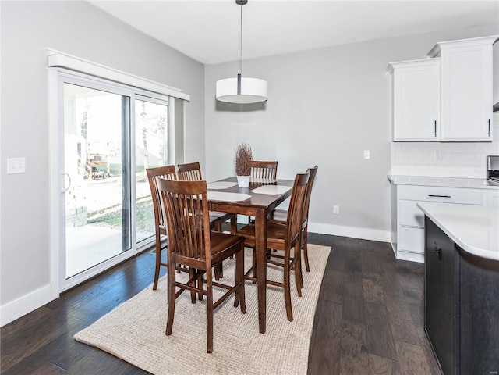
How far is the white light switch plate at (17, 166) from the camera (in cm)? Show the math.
Edges: (6, 165), (25, 165)
Real size: about 14.5 cm
Size in pixels = 25 - 6 = 19 px
Focal length: about 280 px
Depth = focal length * real size / size in pixels = 280 * 14.5 / 19 = 213.7 cm
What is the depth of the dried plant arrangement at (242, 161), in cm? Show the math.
Edges: (244, 143), (242, 176)
Real size: about 33.8 cm
Size in pixels = sqrt((244 - 242)^2 + (176 - 143)^2) = 33 px
Depth = focal length * real size / size in pixels = 280 * 33.8 / 33 = 286.8 cm
